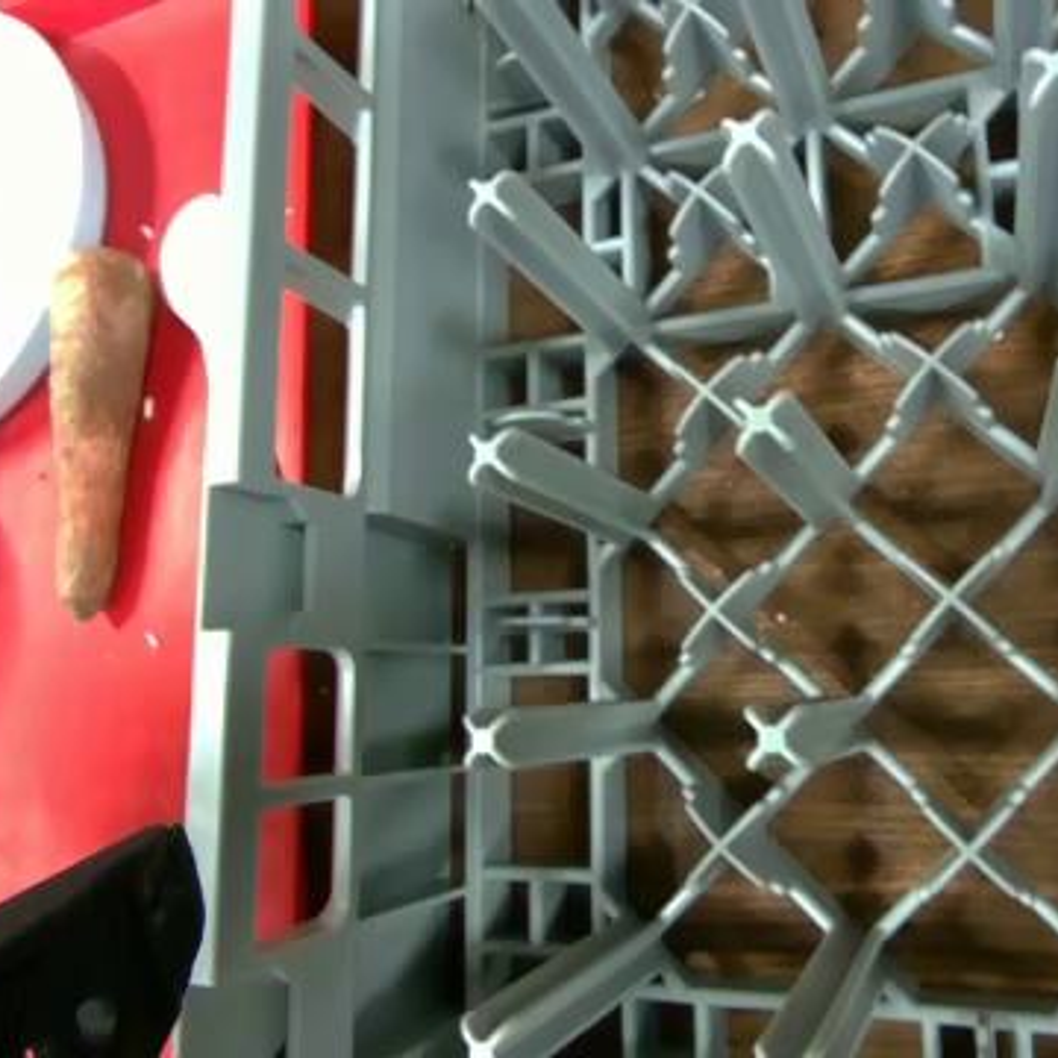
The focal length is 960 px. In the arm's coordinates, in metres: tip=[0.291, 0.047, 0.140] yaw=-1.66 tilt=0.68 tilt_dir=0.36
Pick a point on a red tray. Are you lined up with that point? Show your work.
Red tray: pixel (10, 765)
Going straight down, the gripper lands at: (851, 770)
Offset right in the picture ≈ -0.292 m
Offset up in the picture ≈ -0.009 m
Picture right, in the arm's axes = (cos(yaw), sin(yaw)) = (cos(-1.66), sin(-1.66)) = (-0.089, -0.996)
Picture up, in the arm's axes = (-sin(yaw), cos(yaw)) = (0.996, -0.089)
Move = offset right * picture right + offset up * picture up = -0.292 * (-0.089, -0.996) + (-0.009) * (0.996, -0.089) = (0.017, 0.292) m
Target = tip + move = (0.291, 0.047) + (0.017, 0.292) = (0.308, 0.339) m
Distance to move = sqrt(0.017^2 + 0.292^2) = 0.292 m
Lined up (within 0.02 m)? 0.292 >= 0.02, so no
